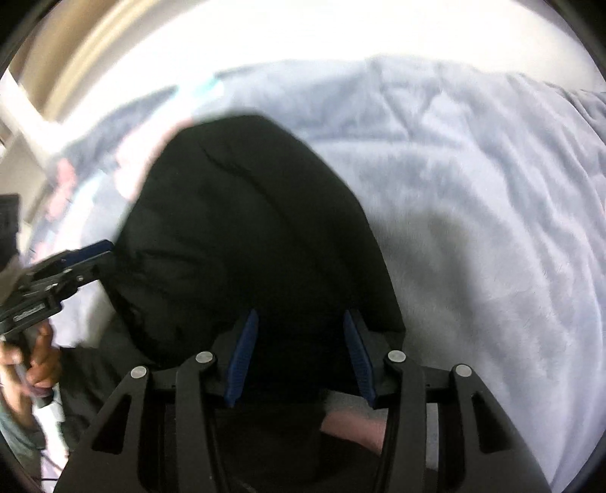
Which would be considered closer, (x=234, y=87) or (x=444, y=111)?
(x=444, y=111)

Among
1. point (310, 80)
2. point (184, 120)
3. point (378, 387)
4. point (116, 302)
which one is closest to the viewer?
point (378, 387)

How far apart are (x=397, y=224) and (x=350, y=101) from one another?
12.7 cm

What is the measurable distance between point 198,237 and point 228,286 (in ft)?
0.133

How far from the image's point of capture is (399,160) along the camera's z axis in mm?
155

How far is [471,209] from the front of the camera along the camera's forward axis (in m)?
0.128

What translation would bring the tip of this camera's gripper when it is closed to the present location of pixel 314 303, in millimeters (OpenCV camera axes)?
(5, -10, -4)

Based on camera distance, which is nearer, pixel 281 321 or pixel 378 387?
pixel 378 387

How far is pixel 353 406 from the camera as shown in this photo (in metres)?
0.108

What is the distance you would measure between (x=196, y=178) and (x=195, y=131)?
53 mm

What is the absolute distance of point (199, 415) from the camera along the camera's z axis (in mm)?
48

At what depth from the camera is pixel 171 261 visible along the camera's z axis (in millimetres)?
142

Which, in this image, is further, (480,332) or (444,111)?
(444,111)

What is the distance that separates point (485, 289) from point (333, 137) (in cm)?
16.5

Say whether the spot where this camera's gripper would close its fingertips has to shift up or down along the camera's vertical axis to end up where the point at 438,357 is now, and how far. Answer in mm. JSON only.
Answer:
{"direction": "down", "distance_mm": 21}

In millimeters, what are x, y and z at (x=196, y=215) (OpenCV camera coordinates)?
(-73, -26, 148)

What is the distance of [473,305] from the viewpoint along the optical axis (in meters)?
0.109

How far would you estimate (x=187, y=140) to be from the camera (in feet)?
0.546

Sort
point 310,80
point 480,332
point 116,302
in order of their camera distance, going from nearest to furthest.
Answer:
1. point 480,332
2. point 116,302
3. point 310,80

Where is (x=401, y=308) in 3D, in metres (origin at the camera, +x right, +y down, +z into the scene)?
(0.056, 0.031, 0.122)

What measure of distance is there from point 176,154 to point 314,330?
17.5 cm

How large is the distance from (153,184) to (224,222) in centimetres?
8.6

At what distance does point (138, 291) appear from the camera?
0.458 feet

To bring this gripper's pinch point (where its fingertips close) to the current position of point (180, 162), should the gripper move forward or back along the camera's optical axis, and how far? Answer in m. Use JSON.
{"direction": "forward", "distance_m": 0.032}

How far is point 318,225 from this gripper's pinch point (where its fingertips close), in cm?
5.3

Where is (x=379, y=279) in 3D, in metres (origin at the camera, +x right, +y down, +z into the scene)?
(0.042, 0.014, 0.122)

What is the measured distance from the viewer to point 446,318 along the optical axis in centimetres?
11.2
